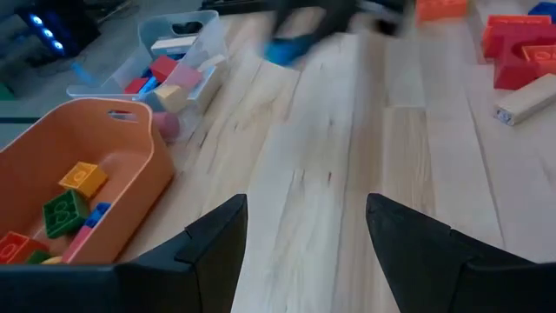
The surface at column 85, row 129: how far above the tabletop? roughly 4.8cm
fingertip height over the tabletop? roughly 13.3cm
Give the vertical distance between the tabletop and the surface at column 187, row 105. roughly 2.8cm
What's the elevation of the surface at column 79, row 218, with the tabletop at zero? roughly 2.5cm
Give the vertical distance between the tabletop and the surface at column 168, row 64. roughly 5.0cm
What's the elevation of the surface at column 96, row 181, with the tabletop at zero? roughly 1.6cm
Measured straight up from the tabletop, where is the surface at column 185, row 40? roughly 5.0cm
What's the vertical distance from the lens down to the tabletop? roughly 22.9cm
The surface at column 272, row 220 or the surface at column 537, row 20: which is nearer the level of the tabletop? the surface at column 272, row 220
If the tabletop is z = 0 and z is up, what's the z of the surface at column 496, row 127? roughly 0.0cm
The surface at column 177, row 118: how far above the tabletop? roughly 2.5cm
